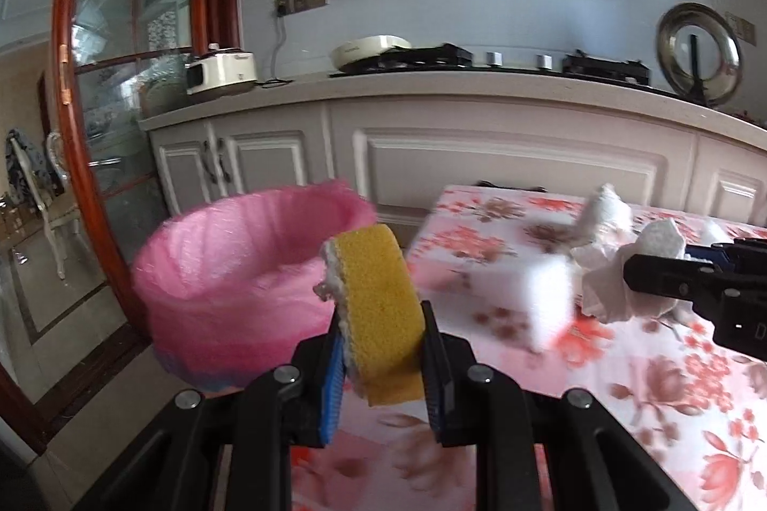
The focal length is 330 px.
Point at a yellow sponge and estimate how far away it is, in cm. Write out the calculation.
Pixel: (380, 302)
Endpoints: (340, 325), (421, 306)
Size in the image = √((421 - 340)² + (325 - 306)²) = 83 px
Actual size ≈ 2.8 cm
Distance = focal length × actual size / size in the image = 330 × 2.8 / 83 = 11.1 cm
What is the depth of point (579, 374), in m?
0.21
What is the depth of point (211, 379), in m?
0.23
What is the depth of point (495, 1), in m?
0.86
